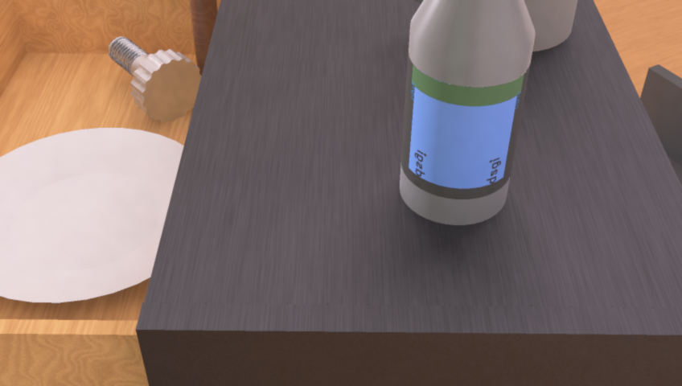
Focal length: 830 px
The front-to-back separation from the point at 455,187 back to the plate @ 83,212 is 15 centimeters.
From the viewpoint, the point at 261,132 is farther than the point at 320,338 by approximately 10 centimeters.
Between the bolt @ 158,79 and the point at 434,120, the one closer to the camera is the point at 434,120.
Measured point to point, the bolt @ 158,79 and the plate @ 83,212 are 11 centimeters apart.
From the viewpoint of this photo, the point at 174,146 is 54 centimeters away.
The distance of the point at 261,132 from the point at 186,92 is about 18 centimeters.
